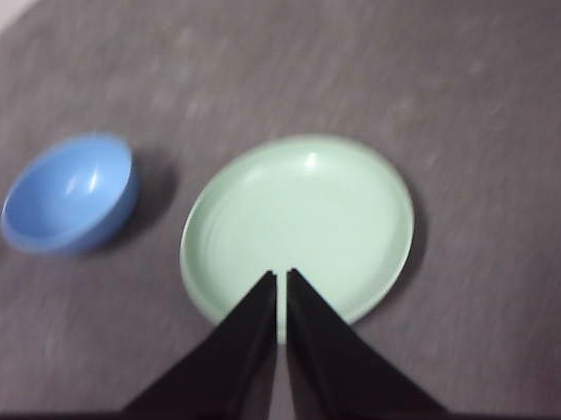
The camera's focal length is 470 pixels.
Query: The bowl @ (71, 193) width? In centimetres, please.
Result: roughly 13.0 cm
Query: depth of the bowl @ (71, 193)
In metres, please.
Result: Somewhere near 0.511 m.
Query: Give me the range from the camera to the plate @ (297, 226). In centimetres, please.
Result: 42.4 cm.
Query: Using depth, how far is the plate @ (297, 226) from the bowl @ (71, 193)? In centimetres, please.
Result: Best guess: 25.8 cm.
